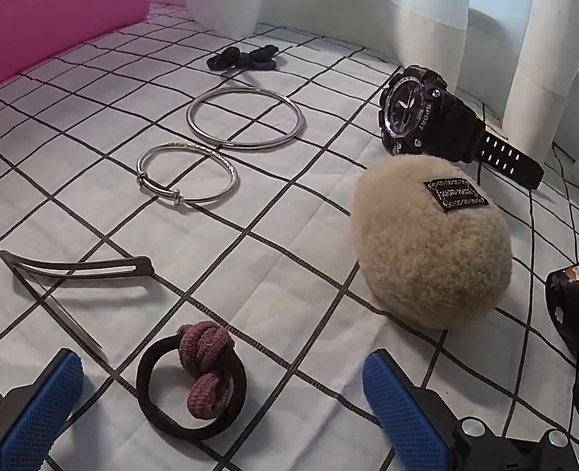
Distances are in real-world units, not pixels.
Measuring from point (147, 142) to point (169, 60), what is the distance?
125 millimetres

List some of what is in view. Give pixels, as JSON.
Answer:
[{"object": "hair tie", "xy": [192, 390]}]

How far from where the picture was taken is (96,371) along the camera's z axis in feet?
0.331

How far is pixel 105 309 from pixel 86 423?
4.4cm

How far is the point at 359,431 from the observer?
0.342ft

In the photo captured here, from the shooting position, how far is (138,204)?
0.152m

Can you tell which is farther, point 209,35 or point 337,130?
point 209,35

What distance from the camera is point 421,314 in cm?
11.7

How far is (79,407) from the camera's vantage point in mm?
91

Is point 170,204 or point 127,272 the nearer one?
point 127,272

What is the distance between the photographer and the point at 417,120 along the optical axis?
17.5cm

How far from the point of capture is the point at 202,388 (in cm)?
9.2

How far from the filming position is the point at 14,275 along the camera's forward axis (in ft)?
0.381

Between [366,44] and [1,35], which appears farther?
[366,44]

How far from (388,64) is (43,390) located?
36.4cm

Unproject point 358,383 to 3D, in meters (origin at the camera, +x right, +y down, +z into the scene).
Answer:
(0.026, 0.051, 0.115)

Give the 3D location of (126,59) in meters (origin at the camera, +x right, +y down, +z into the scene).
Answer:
(-0.135, -0.158, 0.257)

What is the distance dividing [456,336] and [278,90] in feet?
0.643
